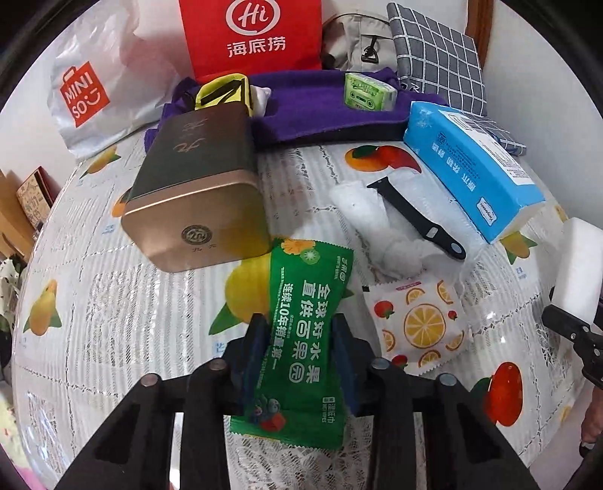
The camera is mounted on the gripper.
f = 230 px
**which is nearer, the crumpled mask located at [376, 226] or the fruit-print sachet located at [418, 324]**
The fruit-print sachet

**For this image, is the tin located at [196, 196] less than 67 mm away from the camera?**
Nope

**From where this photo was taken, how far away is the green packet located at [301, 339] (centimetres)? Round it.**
11 cm

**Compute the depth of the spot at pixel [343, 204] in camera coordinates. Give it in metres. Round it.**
0.16 m

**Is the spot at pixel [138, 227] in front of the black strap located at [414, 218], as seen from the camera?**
Yep

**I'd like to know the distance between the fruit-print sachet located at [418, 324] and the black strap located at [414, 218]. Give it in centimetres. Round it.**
8 cm

